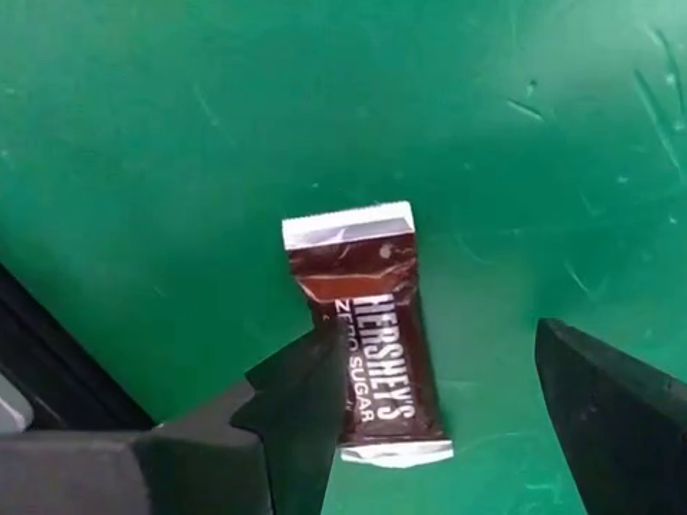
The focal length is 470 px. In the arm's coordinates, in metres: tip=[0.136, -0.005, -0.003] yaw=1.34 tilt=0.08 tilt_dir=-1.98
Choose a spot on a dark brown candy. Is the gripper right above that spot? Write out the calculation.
Dark brown candy: at (368, 351)
Spot straight below the gripper: (449, 321)
Error right in the image ~ -0.019 m
Error up in the image ~ -0.003 m
Image right, in the arm's axes = (cos(yaw), sin(yaw)) = (cos(1.34), sin(1.34)) = (0.229, 0.973)
Image up, in the arm's axes = (-sin(yaw), cos(yaw)) = (-0.973, 0.229)
Move = error right * image right + error up * image up = -0.019 * (0.229, 0.973) + (-0.003) * (-0.973, 0.229) = (-0.001, -0.019) m
New position = tip + move = (0.136, -0.005) + (-0.001, -0.019) = (0.135, -0.024) m
Distance to move = sqrt((-0.001)**2 + (-0.019)**2) = 0.019 m
Lined up (within 0.02 m)? 0.019 < 0.02, so yes
